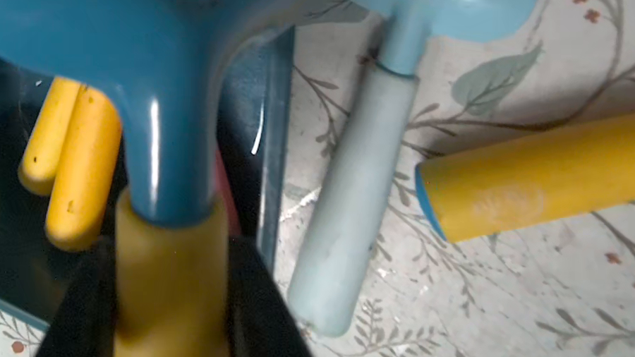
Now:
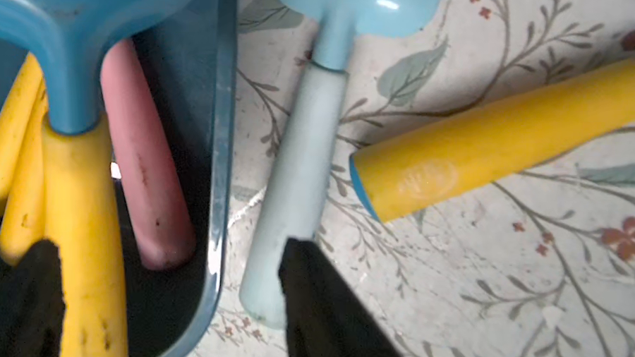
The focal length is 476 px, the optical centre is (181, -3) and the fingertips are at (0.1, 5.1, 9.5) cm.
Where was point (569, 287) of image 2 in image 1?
out of view
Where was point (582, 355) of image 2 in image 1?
out of view
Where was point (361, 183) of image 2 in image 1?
[428, 199]
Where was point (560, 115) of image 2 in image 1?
out of view
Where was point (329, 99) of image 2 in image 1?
[395, 106]
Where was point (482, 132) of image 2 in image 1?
[581, 156]
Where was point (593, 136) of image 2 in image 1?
out of view
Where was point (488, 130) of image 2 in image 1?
[589, 154]
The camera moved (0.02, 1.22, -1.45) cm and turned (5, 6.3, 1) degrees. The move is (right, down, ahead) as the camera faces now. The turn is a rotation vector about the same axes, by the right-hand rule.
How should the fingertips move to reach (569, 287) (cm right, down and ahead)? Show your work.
Match in image 1: out of view, so can't triangulate
Depth ≈ 18.4 cm
Right of the camera ≈ 15.1 cm
Down from the camera ≈ 10.5 cm
Offset = (right, down, depth) - fingertips = (15.1, 10.5, 18.4) - (0.1, 5.1, 9.5) = (15.0, 5.4, 8.9) cm
Between the fingers? no
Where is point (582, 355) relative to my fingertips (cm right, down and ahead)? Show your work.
Match in image 1: out of view, so can't triangulate
Depth ≈ 18.4 cm
Right of the camera ≈ 15.6 cm
Down from the camera ≈ 13.0 cm
Offset = (right, down, depth) - fingertips = (15.6, 13.0, 18.4) - (0.1, 5.1, 9.5) = (15.5, 7.9, 8.9) cm
Between the fingers? no
